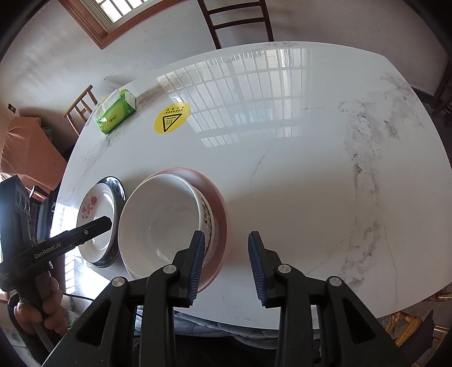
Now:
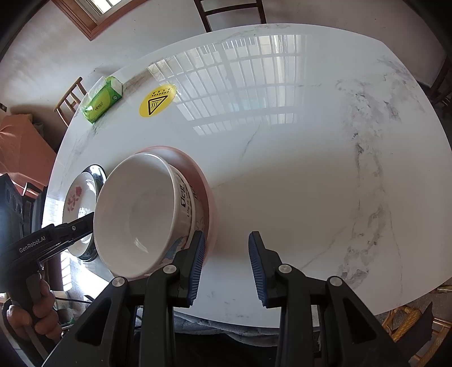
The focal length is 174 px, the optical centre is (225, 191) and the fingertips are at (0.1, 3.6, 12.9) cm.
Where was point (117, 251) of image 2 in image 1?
[140, 261]
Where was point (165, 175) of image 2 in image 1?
[189, 195]
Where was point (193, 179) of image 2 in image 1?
[212, 198]
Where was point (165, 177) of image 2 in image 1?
[188, 196]
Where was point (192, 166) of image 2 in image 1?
[210, 187]
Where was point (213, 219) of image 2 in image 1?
[228, 233]
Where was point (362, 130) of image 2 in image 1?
[361, 150]
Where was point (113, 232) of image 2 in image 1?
[136, 243]
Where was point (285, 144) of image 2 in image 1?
[292, 164]
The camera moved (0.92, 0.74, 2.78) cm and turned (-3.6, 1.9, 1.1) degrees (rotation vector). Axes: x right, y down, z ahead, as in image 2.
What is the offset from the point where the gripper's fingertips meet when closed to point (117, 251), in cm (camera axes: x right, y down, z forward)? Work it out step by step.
Match in image 1: (140, 261)
Lens distortion: too large to triangulate
Depth ~ 14.8 cm
Right of the camera ~ -11.2 cm
Down from the camera ~ 6.2 cm
From the fingertips = (right, down, depth) - fingertips = (-11.2, 6.2, 14.8) - (0.1, 3.6, 12.9) = (-11.3, 2.6, 1.9) cm
Between the fingers? no
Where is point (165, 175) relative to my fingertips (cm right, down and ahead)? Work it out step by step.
Match in image 1: (189, 195)
Lens distortion: too large to triangulate
Depth ~ 15.9 cm
Right of the camera ~ -5.7 cm
Down from the camera ~ -1.6 cm
From the fingertips = (right, down, depth) - fingertips = (-5.7, -1.6, 15.9) - (0.1, 3.6, 12.9) = (-5.8, -5.2, 3.0) cm
Between the fingers? no
